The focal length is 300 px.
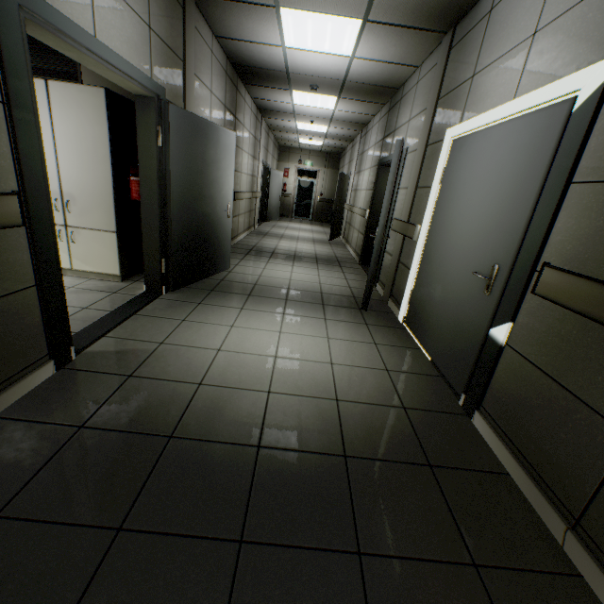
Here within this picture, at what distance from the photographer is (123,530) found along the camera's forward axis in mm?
1240

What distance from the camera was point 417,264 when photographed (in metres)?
3.55

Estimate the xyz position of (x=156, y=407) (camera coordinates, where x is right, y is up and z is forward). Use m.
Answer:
(-0.92, -0.67, 1.91)

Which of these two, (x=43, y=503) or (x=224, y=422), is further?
(x=224, y=422)

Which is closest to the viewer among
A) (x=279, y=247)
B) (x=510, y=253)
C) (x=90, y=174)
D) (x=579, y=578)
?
(x=579, y=578)

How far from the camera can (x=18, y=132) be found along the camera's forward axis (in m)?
1.61

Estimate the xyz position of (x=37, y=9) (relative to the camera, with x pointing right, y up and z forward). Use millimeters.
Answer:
(-1431, 1579, 1633)

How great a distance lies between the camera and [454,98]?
316cm

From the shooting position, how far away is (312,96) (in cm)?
642

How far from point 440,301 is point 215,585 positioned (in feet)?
8.64

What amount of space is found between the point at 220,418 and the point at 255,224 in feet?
29.1

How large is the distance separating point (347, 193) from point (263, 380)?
30.7 ft

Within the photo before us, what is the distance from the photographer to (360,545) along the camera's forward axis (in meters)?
1.30

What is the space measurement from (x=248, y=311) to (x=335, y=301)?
133 centimetres

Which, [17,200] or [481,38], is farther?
[481,38]

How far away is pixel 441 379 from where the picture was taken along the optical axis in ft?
8.73

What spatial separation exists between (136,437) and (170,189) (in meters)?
2.63

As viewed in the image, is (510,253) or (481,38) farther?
(481,38)

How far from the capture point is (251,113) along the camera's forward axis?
7461 mm

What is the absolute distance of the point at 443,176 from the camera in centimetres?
317

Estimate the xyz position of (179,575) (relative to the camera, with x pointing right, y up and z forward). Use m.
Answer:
(-0.46, -1.02, 1.13)

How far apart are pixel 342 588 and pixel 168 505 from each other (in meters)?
0.80

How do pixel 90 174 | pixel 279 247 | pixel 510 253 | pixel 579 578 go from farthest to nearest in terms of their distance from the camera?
1. pixel 279 247
2. pixel 90 174
3. pixel 510 253
4. pixel 579 578
